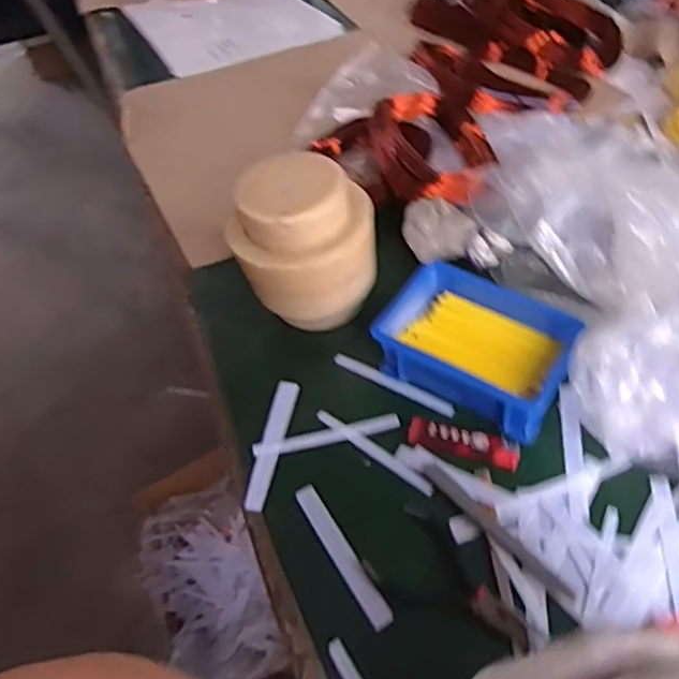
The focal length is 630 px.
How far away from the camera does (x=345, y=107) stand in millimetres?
772

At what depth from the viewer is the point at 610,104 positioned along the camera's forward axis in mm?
781

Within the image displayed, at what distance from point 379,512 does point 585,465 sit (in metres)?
0.159

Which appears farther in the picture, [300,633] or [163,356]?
[163,356]

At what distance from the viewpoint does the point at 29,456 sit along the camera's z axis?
159.5 cm

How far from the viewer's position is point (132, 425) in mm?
1603

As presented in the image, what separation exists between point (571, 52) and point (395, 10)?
0.356 metres

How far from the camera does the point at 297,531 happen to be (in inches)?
18.76

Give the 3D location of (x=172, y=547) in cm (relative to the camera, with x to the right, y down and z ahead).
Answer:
(-25.1, 32.7, 107.1)

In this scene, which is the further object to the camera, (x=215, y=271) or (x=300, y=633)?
(x=215, y=271)

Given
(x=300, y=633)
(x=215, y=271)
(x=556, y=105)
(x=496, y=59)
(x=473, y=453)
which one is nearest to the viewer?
(x=300, y=633)

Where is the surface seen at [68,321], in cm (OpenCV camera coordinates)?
(-70.1, -5.2, 184.9)

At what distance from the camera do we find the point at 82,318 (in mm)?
1839

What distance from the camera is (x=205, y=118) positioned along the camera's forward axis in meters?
0.827

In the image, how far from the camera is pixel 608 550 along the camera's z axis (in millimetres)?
409

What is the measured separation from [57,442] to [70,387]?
0.419ft

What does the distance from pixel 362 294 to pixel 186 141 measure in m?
0.392

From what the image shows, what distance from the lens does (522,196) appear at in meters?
0.495

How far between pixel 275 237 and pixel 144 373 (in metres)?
1.179

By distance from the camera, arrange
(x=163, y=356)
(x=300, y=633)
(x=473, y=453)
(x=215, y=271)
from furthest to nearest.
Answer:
(x=163, y=356) > (x=215, y=271) > (x=473, y=453) > (x=300, y=633)

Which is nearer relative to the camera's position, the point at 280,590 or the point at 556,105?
the point at 280,590

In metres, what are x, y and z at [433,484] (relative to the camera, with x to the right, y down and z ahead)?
(0.072, 0.107, 0.462)

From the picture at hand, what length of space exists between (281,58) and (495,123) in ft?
1.108
